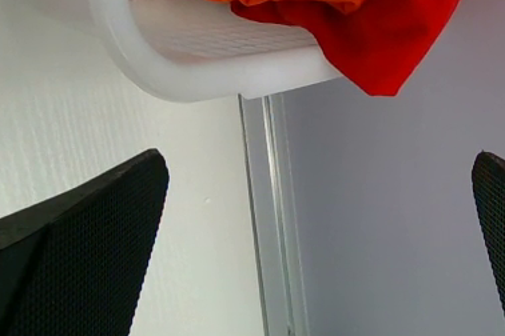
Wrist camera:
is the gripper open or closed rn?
Open
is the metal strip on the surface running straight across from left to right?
No, the metal strip runs roughly up and down the image.
In the direction the fingers point, how far is the white basket @ [163, 64] ahead of the jaws (meters)?
0.040
Relative to the gripper, how far over to the left or right is the white basket @ [163, 64] (meters)? Use signs: + is right.
-0.052
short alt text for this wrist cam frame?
Gripper near a white basket with red fabric
